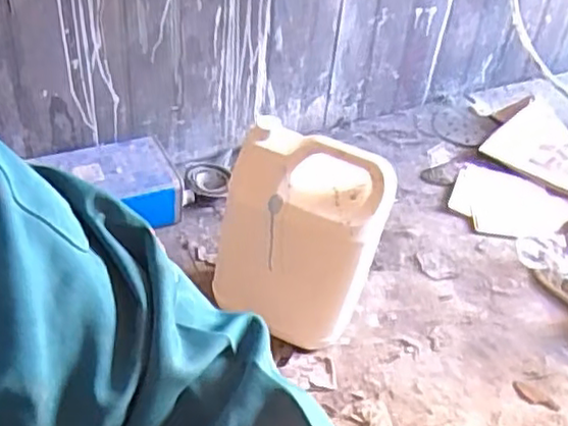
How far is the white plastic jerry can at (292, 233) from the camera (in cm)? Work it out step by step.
Edges: (342, 142), (272, 336)
Actual size ~ 30.9 cm
Size in pixels = sqrt((342 - 272)**2 + (336 - 142)**2) = 206 px
Focal length ~ 690 px
Distance from the camera = focal length * actual size / size in pixels = 690 * 30.9 / 206 = 103.5 cm
